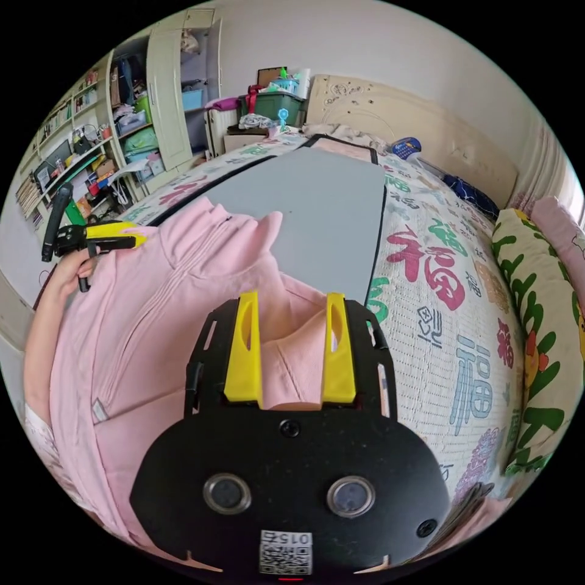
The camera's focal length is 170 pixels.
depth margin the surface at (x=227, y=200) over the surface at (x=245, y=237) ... 12 cm
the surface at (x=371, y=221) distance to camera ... 44 cm
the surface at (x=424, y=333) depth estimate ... 28 cm
